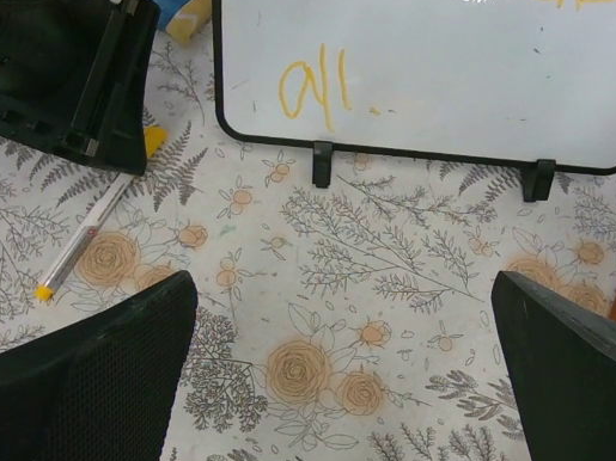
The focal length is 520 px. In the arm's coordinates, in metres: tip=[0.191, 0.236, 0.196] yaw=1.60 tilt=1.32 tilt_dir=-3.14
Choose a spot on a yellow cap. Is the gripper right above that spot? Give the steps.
Yellow cap: pixel (159, 131)
Spot straight below the gripper: (324, 383)
Gap right in the picture: about -0.126 m
Gap up in the picture: about 0.179 m
Picture right, in the arm's axes = (cos(yaw), sin(yaw)) = (cos(1.60), sin(1.60)) = (-0.029, 1.000)
Picture up, in the arm's axes = (-sin(yaw), cos(yaw)) = (-1.000, -0.029)
Move = gap right * picture right + gap up * picture up = -0.126 * (-0.029, 1.000) + 0.179 * (-1.000, -0.029) = (-0.175, -0.131) m
Target = tip + move = (0.191, 0.236) + (-0.175, -0.131) = (0.016, 0.105) m
Distance to move = sqrt((-0.175)^2 + (-0.131)^2) = 0.219 m
Lined up (within 0.02 m)? 0.219 >= 0.02, so no
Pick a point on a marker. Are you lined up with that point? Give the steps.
Marker: pixel (58, 274)
Spot straight below the gripper: (324, 383)
Gap right in the picture: about -0.174 m
Gap up in the picture: about 0.065 m
Picture right, in the arm's axes = (cos(yaw), sin(yaw)) = (cos(1.60), sin(1.60)) = (-0.029, 1.000)
Picture up, in the arm's axes = (-sin(yaw), cos(yaw)) = (-1.000, -0.029)
Move = gap right * picture right + gap up * picture up = -0.174 * (-0.029, 1.000) + 0.065 * (-1.000, -0.029) = (-0.060, -0.176) m
Target = tip + move = (0.191, 0.236) + (-0.060, -0.176) = (0.131, 0.060) m
Distance to move = sqrt((-0.060)^2 + (-0.176)^2) = 0.186 m
Lined up (within 0.02 m)? 0.186 >= 0.02, so no
